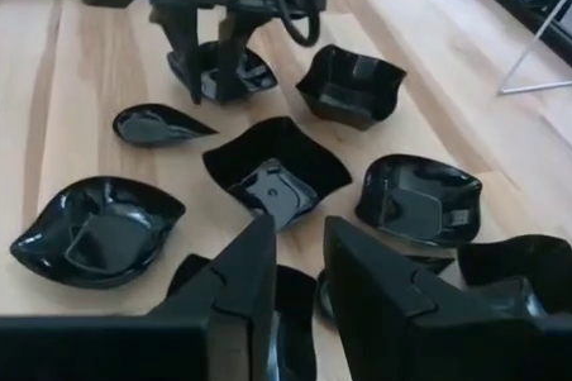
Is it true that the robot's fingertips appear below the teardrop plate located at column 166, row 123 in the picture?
yes
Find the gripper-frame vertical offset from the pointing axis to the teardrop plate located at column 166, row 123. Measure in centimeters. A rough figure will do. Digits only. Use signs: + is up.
-4
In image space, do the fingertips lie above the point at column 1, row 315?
yes
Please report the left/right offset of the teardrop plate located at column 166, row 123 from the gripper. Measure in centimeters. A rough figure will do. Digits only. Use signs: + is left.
10
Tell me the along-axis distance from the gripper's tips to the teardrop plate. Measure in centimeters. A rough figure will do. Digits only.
26
